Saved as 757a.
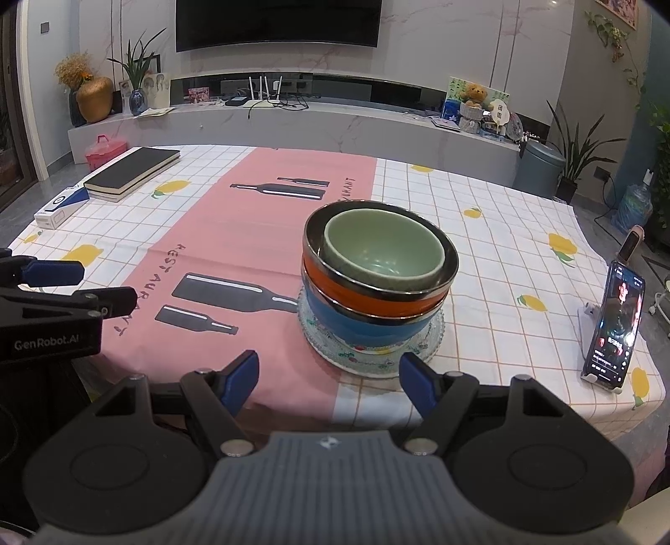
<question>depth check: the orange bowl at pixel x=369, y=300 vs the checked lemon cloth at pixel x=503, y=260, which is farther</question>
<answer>checked lemon cloth</answer>
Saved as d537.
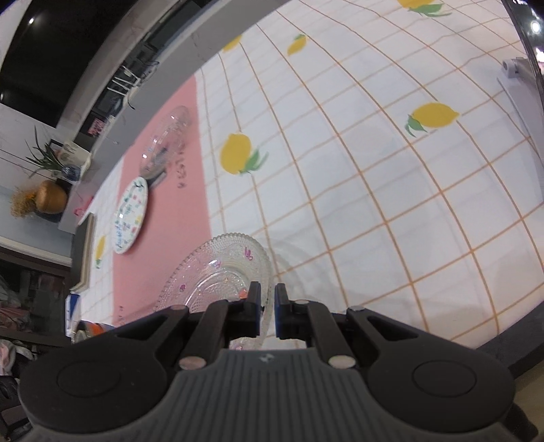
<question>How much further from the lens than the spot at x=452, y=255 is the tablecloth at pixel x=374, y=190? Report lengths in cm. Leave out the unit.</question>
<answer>4.6</answer>
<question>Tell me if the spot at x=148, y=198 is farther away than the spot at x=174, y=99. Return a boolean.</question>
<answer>False</answer>
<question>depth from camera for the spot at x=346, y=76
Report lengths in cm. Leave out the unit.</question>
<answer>22.6</answer>
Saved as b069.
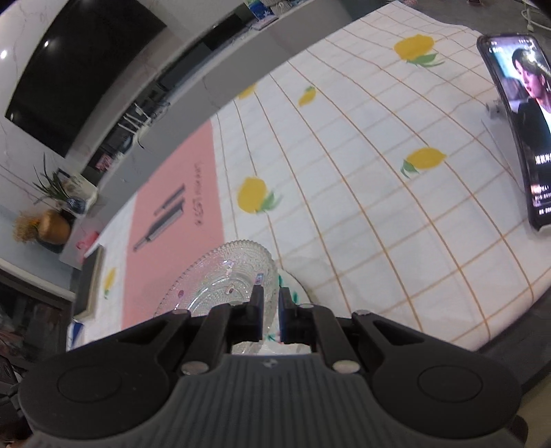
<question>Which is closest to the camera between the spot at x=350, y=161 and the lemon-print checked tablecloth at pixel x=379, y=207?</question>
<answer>lemon-print checked tablecloth at pixel x=379, y=207</answer>
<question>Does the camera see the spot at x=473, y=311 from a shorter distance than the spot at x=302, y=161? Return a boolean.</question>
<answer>True</answer>
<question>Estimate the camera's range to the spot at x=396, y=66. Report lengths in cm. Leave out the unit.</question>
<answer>28.5</answer>
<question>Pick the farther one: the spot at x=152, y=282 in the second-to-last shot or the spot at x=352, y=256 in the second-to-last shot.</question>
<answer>spot at x=152, y=282 in the second-to-last shot</answer>
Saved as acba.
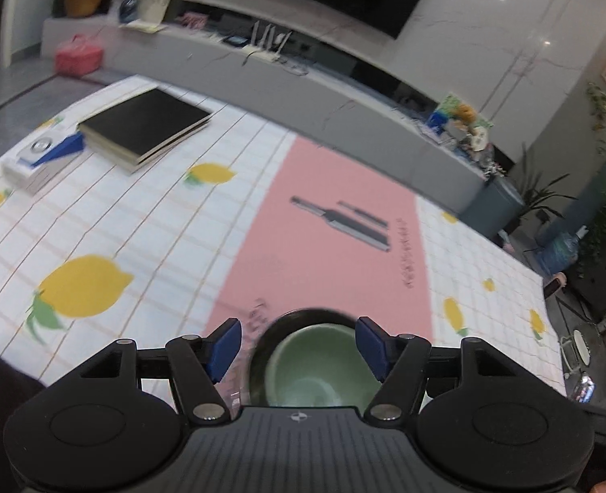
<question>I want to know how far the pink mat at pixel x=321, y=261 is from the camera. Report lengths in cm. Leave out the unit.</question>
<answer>38.9</answer>
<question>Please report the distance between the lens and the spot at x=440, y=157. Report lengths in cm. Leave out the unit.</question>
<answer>150.6</answer>
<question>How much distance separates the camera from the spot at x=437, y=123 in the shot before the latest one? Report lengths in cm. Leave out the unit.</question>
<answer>21.8</answer>
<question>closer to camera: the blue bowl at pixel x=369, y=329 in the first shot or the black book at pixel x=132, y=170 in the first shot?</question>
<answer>blue bowl</answer>
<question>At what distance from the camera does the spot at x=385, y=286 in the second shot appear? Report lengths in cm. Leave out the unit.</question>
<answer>15.9</answer>
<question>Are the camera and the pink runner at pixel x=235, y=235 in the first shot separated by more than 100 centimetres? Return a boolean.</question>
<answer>False</answer>
